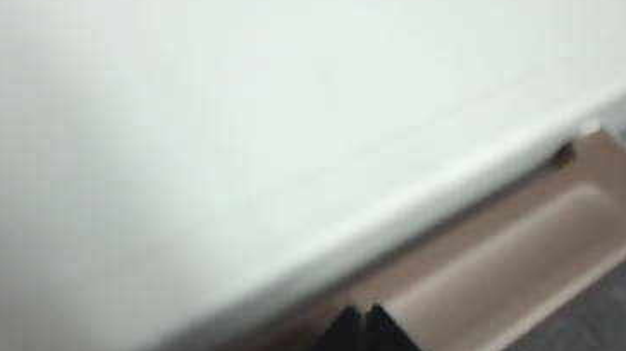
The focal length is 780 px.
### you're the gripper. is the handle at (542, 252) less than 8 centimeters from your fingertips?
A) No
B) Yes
B

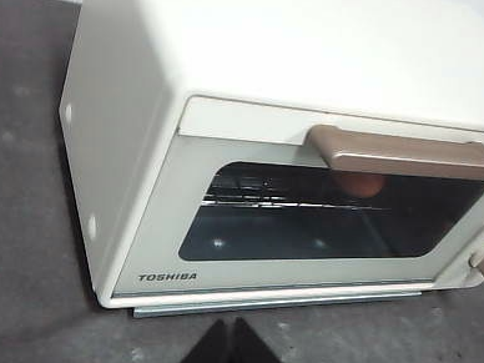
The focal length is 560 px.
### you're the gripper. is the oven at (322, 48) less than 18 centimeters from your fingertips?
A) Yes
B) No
B

